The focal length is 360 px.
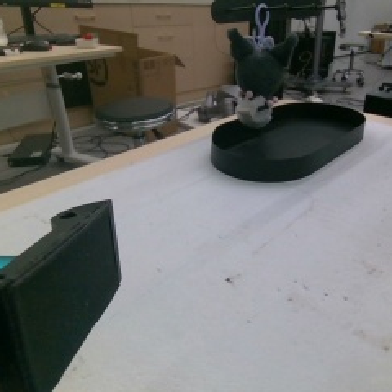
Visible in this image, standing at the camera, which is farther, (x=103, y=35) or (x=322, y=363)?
(x=103, y=35)

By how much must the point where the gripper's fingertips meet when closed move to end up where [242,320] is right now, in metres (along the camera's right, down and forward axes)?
(0.005, 0.078, 0.128)

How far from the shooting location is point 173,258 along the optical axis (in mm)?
305

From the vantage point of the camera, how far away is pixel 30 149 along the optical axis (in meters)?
2.277

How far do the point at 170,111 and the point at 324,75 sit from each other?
2.787 metres

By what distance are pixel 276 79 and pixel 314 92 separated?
10.707 ft

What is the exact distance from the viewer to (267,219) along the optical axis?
1.136 ft

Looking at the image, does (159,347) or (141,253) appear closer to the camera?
(159,347)

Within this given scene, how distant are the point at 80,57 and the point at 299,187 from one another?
139.5 cm

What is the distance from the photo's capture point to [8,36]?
5.987 ft

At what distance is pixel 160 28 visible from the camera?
281.4 cm

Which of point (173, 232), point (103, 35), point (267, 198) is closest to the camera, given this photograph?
point (173, 232)

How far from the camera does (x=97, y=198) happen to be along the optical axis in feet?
1.333

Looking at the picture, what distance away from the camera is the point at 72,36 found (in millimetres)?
1795

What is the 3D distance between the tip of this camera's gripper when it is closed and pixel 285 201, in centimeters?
27.4

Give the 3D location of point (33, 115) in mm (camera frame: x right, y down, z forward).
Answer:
(-816, -414, 1956)

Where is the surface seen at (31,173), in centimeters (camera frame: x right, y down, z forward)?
(-88.4, -12.1, 210.1)

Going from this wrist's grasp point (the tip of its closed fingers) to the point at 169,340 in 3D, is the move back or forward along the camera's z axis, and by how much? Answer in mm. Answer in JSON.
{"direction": "forward", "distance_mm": 121}

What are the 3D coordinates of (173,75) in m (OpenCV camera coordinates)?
(-0.134, -0.784, 2.361)

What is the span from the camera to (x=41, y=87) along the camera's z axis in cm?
211.2

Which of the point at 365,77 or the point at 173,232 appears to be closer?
the point at 173,232

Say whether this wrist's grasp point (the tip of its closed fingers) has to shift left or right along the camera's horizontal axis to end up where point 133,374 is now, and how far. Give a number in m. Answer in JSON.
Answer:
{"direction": "left", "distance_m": 0.063}

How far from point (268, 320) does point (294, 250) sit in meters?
0.082

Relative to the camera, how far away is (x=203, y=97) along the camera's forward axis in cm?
333.3

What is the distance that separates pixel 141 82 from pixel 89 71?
0.514 meters

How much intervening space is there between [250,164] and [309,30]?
11.599ft

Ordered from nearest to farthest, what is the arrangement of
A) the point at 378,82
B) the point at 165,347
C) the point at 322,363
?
the point at 322,363
the point at 165,347
the point at 378,82
